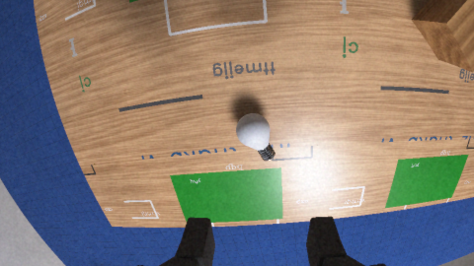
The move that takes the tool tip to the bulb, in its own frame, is 0.003 metres left, 0.014 metres up and 0.083 metres forward.
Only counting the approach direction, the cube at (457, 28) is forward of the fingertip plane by 0.060 metres.
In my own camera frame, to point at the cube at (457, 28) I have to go up.
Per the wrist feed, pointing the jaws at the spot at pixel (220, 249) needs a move down.
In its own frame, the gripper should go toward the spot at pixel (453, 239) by 0.319 metres right and 0.174 metres down.
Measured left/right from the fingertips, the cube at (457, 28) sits 0.133 metres right.
